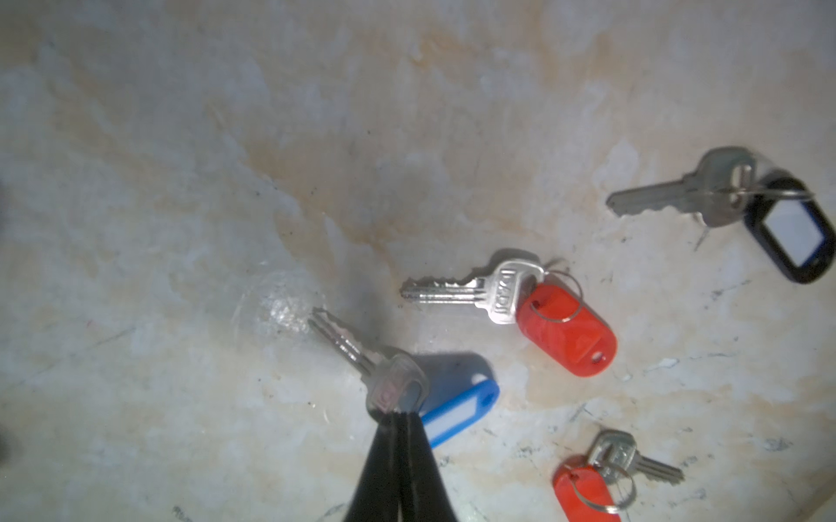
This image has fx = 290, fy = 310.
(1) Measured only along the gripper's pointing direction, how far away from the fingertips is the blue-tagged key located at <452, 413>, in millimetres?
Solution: About 17 mm.
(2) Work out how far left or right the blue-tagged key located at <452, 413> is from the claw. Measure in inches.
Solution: Approximately 0.7 in to the right.
